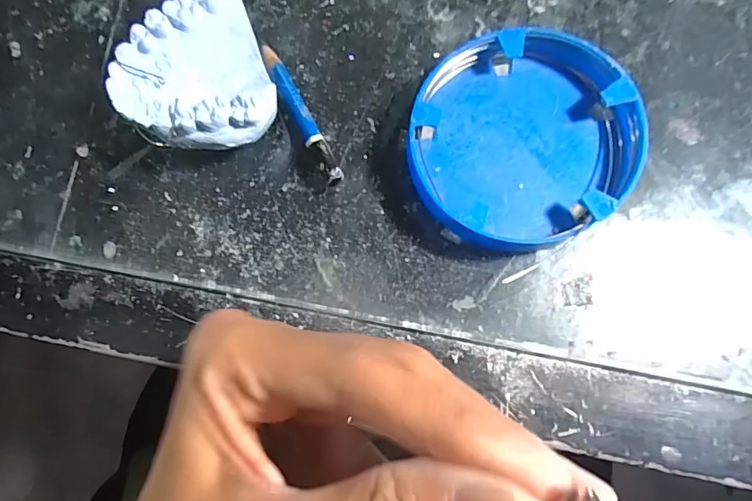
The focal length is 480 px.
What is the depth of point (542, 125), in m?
0.170
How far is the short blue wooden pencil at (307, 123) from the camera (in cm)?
19.1
